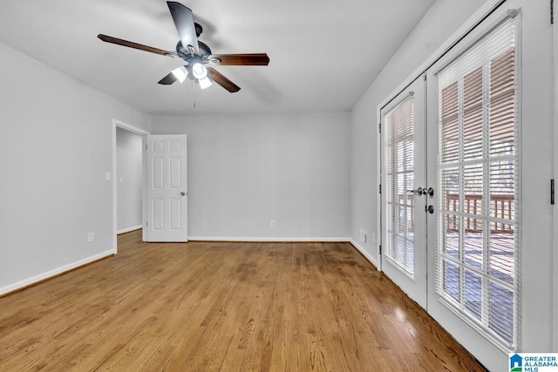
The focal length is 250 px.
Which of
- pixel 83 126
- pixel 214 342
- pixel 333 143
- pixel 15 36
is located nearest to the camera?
pixel 214 342

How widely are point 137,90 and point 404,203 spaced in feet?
12.4

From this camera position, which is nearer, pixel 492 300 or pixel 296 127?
pixel 492 300

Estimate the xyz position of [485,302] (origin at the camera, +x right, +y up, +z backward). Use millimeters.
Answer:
(1180, -668, -1438)

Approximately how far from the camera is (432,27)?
195 centimetres

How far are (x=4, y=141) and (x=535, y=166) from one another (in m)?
4.10

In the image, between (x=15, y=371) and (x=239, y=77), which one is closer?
(x=15, y=371)

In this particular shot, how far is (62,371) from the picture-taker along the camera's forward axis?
1.43m

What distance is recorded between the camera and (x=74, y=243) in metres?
3.24

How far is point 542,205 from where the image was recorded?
1.10 meters

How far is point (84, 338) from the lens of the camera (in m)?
1.75

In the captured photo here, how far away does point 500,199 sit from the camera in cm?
133

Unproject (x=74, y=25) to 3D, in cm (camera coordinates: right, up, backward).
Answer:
(-176, 138, -217)

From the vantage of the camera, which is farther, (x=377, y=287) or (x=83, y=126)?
(x=83, y=126)

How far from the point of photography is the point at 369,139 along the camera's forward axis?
11.7 ft

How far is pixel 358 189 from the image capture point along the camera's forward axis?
13.5 ft

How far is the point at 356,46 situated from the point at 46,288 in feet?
13.2

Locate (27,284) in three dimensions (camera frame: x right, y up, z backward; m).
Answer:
(-2.65, -1.04, -2.64)

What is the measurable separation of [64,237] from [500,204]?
4.23m

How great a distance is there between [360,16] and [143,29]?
186cm

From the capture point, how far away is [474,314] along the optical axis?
4.96 ft

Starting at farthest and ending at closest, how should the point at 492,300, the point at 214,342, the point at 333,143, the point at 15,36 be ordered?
the point at 333,143 > the point at 15,36 > the point at 214,342 > the point at 492,300

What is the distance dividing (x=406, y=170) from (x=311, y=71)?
1.61 metres
